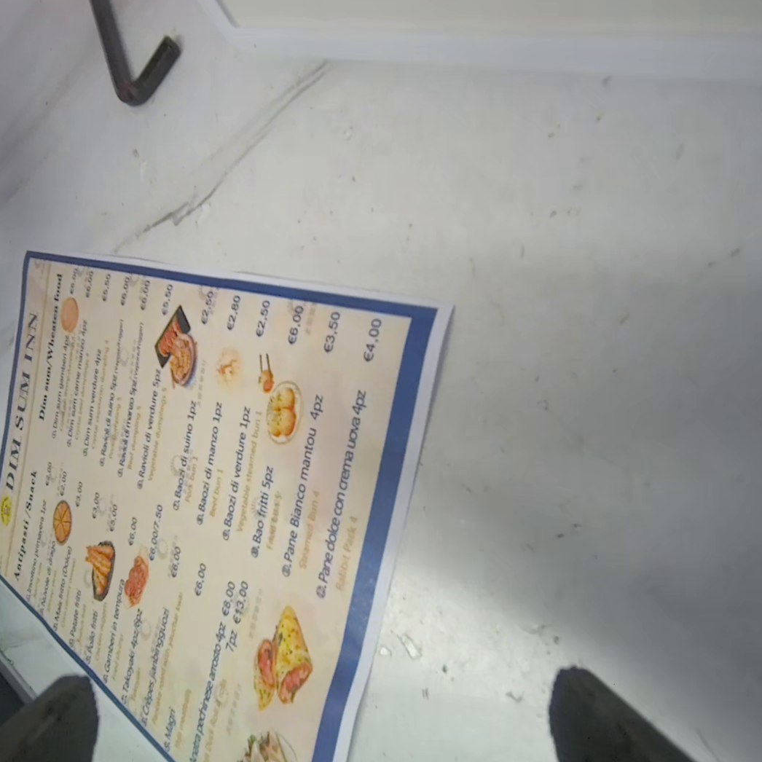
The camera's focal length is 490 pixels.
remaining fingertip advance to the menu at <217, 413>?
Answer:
About 5.0 inches along the axis.
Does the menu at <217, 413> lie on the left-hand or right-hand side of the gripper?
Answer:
The answer is left.
